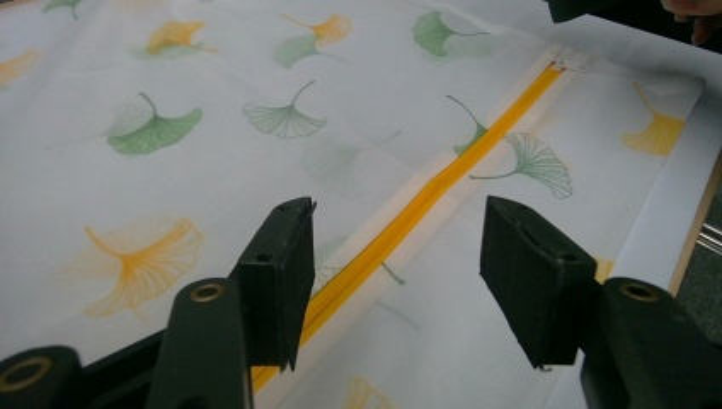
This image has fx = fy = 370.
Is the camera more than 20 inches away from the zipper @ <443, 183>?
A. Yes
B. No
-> B
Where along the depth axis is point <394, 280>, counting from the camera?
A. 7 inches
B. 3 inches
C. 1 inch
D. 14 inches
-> A
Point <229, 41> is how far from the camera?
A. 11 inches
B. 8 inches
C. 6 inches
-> A
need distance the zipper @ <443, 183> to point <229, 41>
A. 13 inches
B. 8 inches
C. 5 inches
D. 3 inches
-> B
